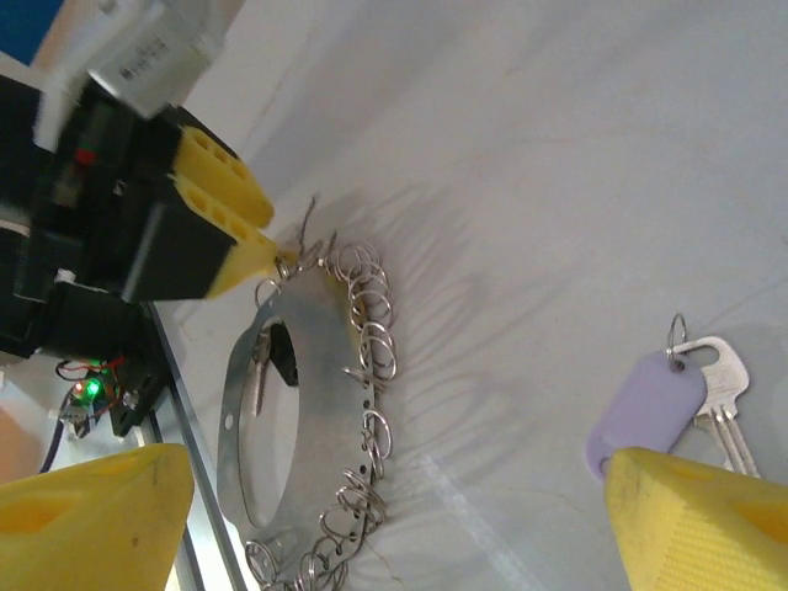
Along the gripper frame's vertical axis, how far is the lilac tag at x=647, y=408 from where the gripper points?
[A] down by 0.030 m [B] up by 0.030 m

A

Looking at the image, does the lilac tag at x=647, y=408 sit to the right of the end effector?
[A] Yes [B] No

A

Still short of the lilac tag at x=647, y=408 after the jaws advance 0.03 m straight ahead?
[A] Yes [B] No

A

